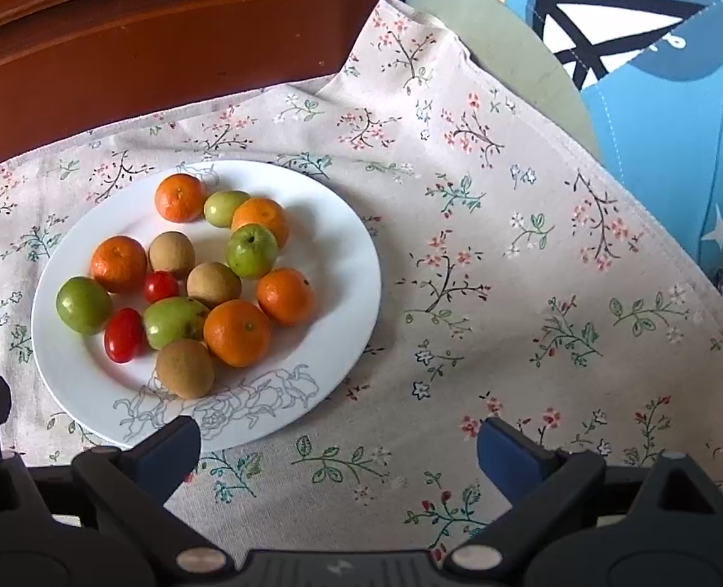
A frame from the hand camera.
Any idea how far the blue cushion at <659, 47> is from the point at <78, 311>?
1: 52.2 cm
2: 31.1 cm
Answer: 2
I'd like to know which is nearer the camera: the brown wooden cabinet at <124, 28> or the point at <87, 388>.
1: the point at <87, 388>
2: the brown wooden cabinet at <124, 28>
Answer: 1
how far is the white plate at <332, 280> from the point at <532, 216> in real life
1: 12.9 cm
2: 6.3 cm
Answer: 1
Does the camera see the blue cushion at <659, 47> from a shorter distance than the floral cloth at <533, 299>?
1: No
2: Yes
Answer: 2
the depth at the point at <532, 216>?
1: 27.4 cm
2: 57.4 cm
Answer: 1
Camera distance of the point at <168, 342>?
1: 21.2 cm
2: 76.5 cm
3: 11.1 cm
4: 40.2 cm
Answer: 1
Please report the distance between the lens and the white plate at <332, 280>.
1: 25.8 cm
2: 195.4 cm
3: 99.5 cm
4: 50.7 cm
Answer: 1
